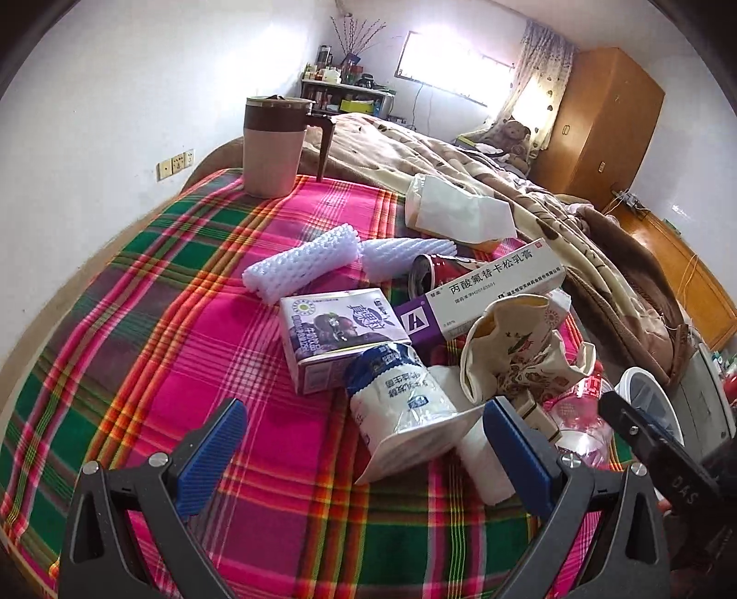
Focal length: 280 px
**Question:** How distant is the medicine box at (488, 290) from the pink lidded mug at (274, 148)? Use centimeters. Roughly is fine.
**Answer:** 29 centimeters

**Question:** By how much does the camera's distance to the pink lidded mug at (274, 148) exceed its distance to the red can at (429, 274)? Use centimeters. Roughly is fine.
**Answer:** 6 centimeters

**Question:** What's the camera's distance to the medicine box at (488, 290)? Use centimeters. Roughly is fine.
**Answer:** 19 centimeters

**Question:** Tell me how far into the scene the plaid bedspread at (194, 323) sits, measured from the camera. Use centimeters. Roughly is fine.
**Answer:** 18 centimeters

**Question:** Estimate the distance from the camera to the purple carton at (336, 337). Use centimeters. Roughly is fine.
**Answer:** 16 centimeters

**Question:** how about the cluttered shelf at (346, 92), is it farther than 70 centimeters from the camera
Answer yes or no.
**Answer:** yes

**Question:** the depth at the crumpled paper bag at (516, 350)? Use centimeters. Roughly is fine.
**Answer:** 19 centimeters

